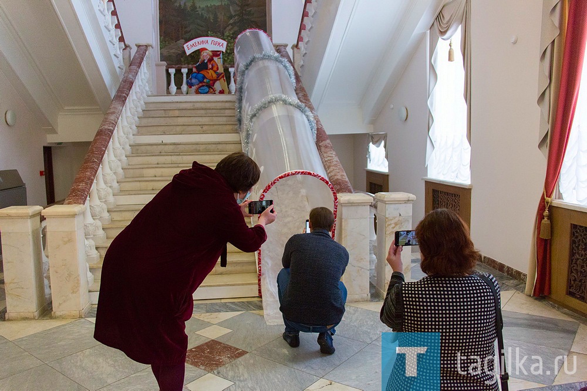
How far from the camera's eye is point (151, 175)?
19.8 ft

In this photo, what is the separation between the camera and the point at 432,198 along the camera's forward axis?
21.8 feet

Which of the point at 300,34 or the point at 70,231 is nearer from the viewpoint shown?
the point at 70,231

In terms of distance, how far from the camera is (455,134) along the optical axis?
6039 mm

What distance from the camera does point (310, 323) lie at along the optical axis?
2854mm

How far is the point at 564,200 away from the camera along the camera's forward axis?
3.96 m

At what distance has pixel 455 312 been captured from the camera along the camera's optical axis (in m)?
1.48

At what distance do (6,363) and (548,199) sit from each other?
4.40 meters

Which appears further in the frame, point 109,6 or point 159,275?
point 109,6

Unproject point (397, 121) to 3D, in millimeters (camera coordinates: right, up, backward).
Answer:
(1811, 1281, -7879)

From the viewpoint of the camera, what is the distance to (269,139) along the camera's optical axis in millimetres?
4641

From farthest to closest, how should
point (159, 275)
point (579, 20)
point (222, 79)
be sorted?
point (222, 79), point (579, 20), point (159, 275)

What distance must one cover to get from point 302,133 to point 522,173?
7.45 feet

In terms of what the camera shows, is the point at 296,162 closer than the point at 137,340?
No

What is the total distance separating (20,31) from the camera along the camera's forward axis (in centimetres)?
623

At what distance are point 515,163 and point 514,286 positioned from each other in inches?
49.4

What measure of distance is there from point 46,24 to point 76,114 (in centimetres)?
213

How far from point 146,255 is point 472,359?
129 cm

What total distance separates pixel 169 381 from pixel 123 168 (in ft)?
15.0

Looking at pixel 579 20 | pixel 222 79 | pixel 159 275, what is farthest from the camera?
pixel 222 79

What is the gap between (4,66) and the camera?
6543 mm

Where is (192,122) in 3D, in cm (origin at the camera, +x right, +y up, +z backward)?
(-160, 115, -721)

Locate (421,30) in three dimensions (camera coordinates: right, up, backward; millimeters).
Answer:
(1857, 2384, -6562)
